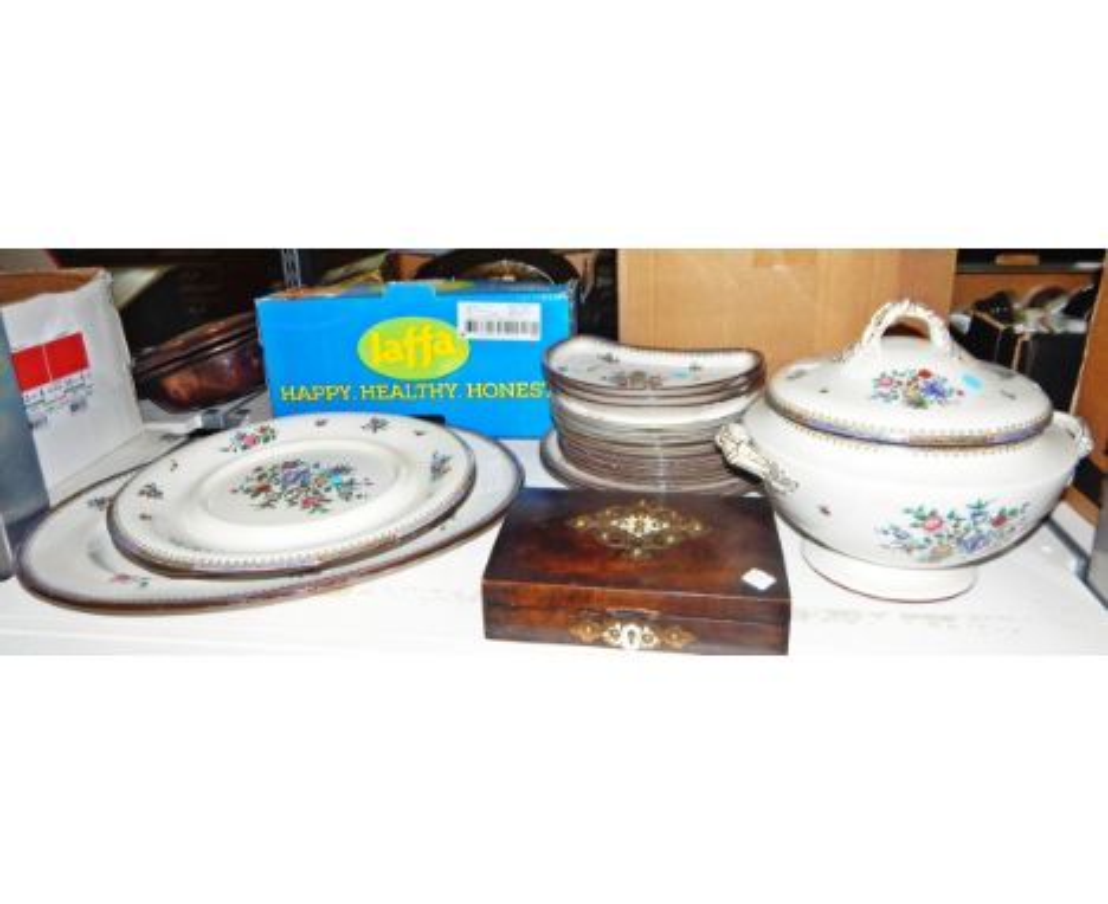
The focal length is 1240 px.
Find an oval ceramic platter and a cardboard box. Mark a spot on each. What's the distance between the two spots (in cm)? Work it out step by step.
Oval ceramic platter: pixel (147, 592), depth ≈ 109.9 cm
Cardboard box: pixel (417, 351), depth ≈ 142.9 cm
Offset in the image plane ≈ 31.5 cm
Depth offset = 142.9 − 109.9 = 33.0 cm
Total distance = √(offset in the image plane² + depth offset²) = √(31.5² + 33.0²) = 45.6 cm
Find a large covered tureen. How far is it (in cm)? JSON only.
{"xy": [907, 457], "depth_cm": 99.5}
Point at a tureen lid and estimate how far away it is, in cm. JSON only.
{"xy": [910, 389], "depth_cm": 102.8}
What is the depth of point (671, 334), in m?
1.443
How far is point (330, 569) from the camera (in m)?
1.099
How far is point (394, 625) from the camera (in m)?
1.116
